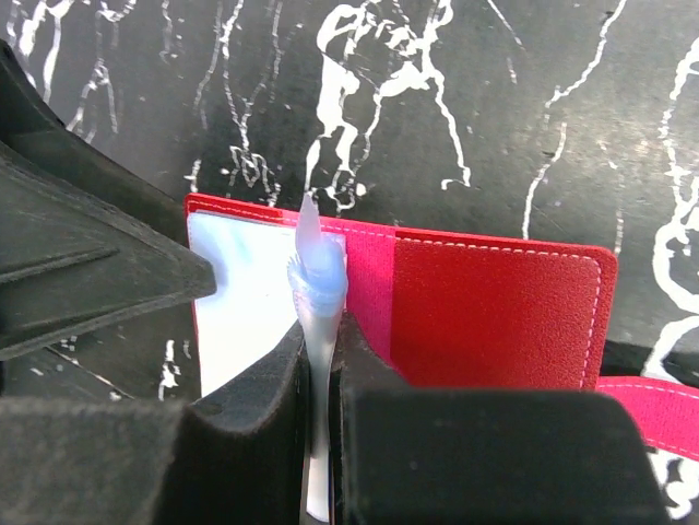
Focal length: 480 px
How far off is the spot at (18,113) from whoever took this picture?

~19.1 cm

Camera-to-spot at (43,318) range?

~15.4 cm

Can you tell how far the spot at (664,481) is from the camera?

~15.3 cm

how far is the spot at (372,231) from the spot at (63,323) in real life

~10.6 cm

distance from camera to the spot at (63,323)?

~15.5 cm

